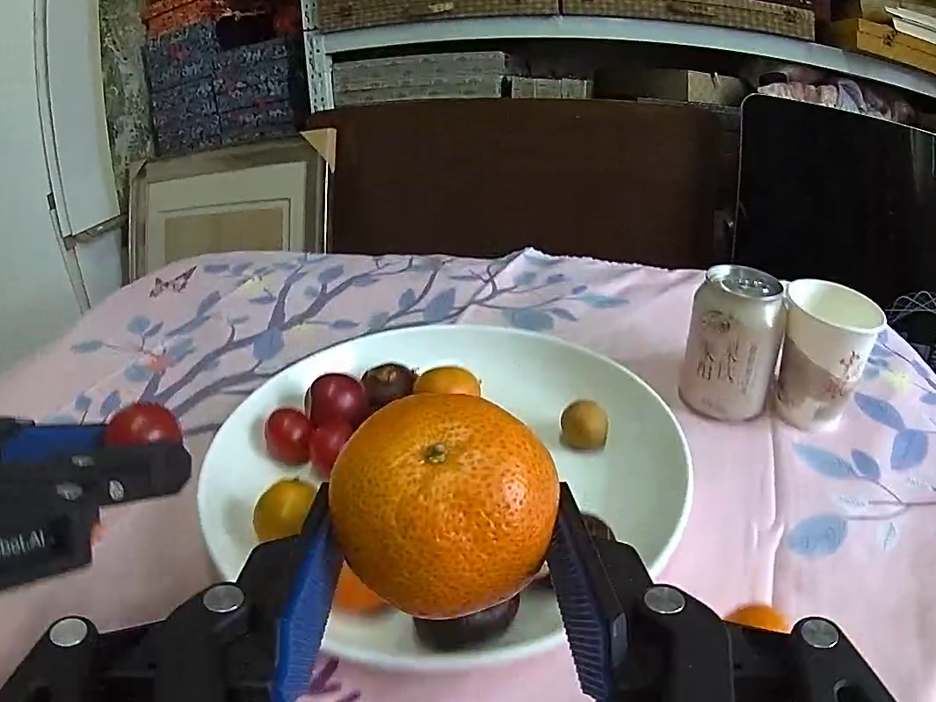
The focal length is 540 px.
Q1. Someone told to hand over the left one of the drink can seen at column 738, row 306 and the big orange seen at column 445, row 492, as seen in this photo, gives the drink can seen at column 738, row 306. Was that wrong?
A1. Yes

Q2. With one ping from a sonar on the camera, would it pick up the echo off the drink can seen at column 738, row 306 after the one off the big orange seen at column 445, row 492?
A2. Yes

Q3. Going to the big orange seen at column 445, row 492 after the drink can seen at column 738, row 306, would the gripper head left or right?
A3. Left

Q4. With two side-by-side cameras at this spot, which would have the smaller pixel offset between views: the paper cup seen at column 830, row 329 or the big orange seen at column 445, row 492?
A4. The paper cup

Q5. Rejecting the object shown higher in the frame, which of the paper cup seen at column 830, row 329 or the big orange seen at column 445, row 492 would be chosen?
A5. The big orange

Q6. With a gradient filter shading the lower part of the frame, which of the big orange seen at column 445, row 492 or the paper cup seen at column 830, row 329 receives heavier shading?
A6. The big orange

